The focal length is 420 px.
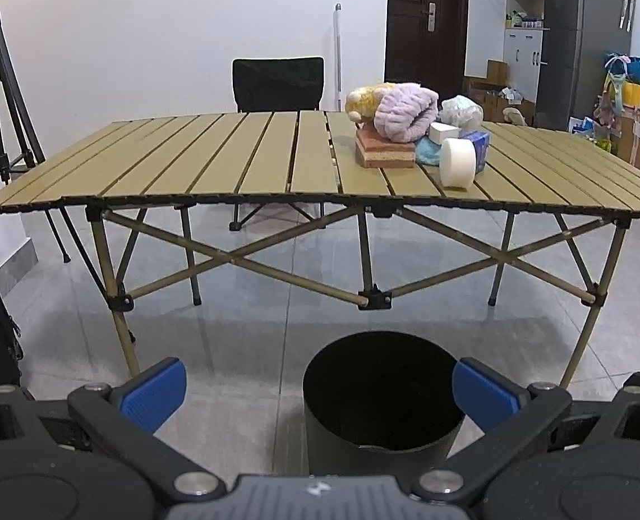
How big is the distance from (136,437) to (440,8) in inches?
181.74

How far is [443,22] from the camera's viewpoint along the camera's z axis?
12.191 feet

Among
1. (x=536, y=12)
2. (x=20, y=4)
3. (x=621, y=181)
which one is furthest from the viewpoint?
(x=536, y=12)

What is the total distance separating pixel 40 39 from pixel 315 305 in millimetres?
2181

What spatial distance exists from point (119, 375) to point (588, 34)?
3.249 meters

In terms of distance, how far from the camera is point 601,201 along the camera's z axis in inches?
19.15

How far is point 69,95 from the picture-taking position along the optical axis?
6.307 feet

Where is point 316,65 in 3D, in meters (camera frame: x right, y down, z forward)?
(-0.014, -0.760, 1.517)

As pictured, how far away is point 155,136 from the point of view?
74.5 cm

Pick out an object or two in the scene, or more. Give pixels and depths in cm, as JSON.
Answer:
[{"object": "slatted table", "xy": [221, 159], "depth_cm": 58.7}, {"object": "sponge-like block", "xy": [385, 155], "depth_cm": 54.2}]

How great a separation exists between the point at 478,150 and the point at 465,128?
57mm

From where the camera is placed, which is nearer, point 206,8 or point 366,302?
point 366,302

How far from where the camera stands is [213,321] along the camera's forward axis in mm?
1048

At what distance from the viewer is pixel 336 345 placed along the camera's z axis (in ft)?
1.910

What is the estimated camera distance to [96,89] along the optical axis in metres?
1.921

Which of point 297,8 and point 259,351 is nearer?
point 259,351

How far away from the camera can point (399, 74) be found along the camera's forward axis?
4000mm

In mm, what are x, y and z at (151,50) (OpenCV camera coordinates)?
(-868, -1081, 1847)
